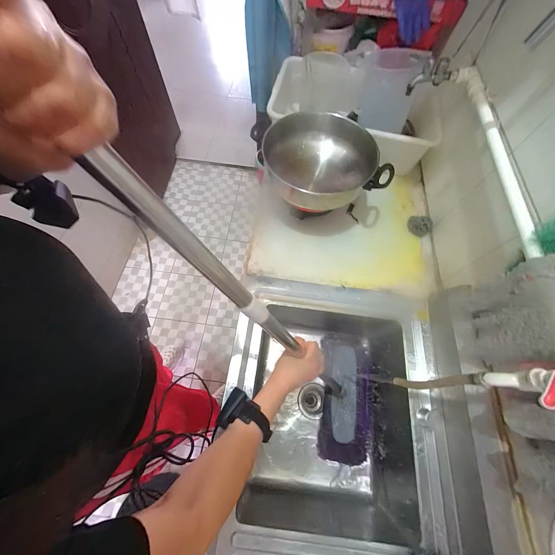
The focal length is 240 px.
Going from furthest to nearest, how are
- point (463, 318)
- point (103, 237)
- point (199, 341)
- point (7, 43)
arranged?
1. point (103, 237)
2. point (199, 341)
3. point (463, 318)
4. point (7, 43)

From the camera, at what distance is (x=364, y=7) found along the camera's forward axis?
86.0 centimetres

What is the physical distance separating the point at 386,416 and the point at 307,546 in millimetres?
394

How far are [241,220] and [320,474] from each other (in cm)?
147.4

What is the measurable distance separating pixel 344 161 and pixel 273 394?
2.363 feet

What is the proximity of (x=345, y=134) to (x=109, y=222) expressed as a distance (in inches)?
61.51

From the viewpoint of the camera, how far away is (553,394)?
303mm

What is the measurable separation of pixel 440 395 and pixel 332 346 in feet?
1.164

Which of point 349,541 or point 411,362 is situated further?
point 411,362

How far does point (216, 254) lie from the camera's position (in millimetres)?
1689

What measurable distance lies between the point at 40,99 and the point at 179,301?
146.1 cm

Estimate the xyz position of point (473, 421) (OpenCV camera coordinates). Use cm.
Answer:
(42.2, 30.9, 52.2)

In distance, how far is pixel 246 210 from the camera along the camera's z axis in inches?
70.22

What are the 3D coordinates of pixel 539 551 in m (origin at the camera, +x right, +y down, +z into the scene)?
(0.435, 0.455, 0.403)

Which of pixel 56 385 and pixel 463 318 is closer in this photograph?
pixel 56 385

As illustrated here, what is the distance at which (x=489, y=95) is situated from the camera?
653 mm

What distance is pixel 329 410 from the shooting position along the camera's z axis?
2.699ft

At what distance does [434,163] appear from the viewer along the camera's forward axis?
2.743 feet

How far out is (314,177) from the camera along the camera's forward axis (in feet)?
2.651

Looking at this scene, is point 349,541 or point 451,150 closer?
point 349,541

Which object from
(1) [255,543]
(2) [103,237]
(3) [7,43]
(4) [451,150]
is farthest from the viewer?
(2) [103,237]

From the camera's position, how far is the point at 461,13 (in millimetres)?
853

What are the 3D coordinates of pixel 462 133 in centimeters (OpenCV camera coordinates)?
(56.2, -43.9, 73.7)
